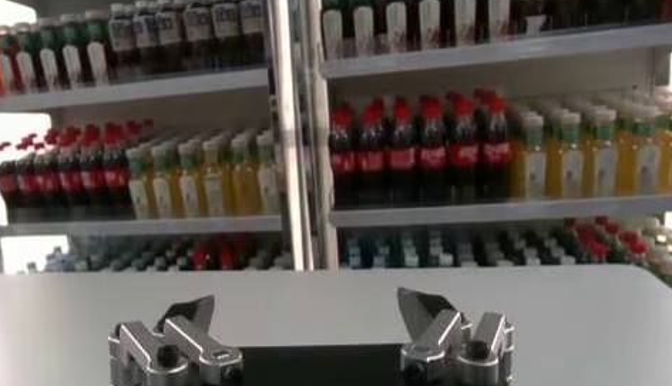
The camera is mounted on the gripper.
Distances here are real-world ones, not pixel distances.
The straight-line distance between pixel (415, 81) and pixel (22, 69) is 1.11 metres.
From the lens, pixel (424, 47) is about 1.12 metres away.
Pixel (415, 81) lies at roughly 1.40 metres from the camera.
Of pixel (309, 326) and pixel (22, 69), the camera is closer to pixel (309, 326).
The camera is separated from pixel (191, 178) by 1.21 metres.
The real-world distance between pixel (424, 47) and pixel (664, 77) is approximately 0.72 metres.
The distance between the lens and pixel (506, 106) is 1.25 metres.
